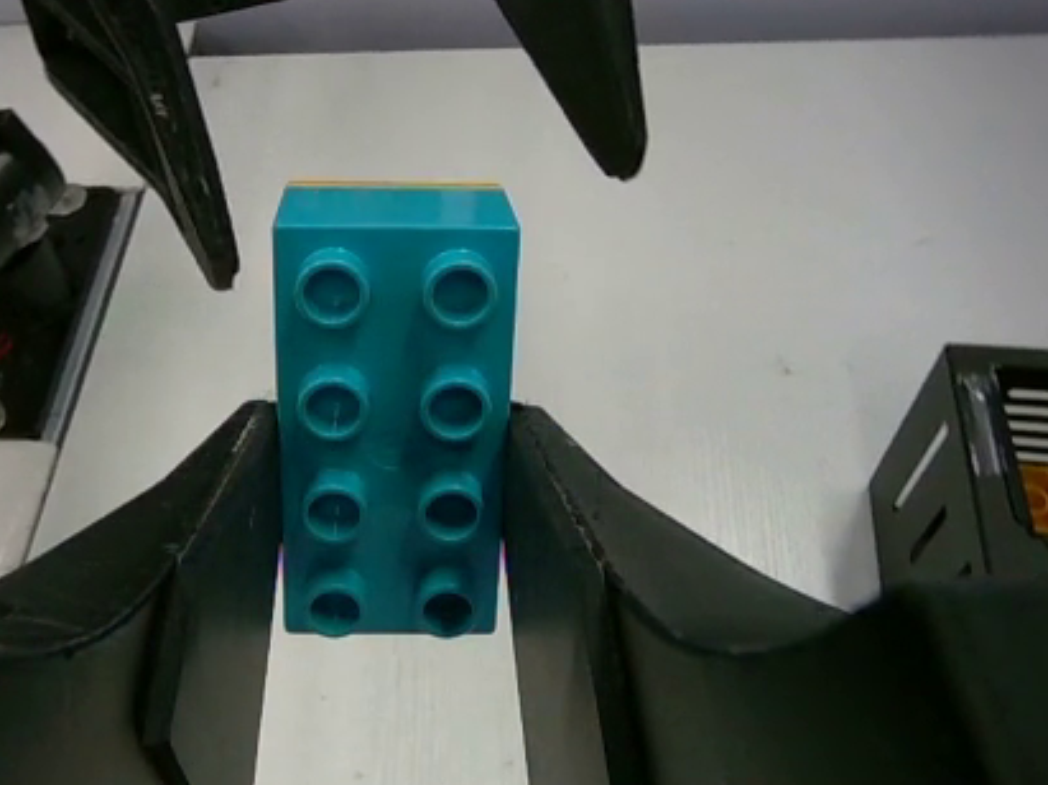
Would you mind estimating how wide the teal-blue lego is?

3.1 centimetres

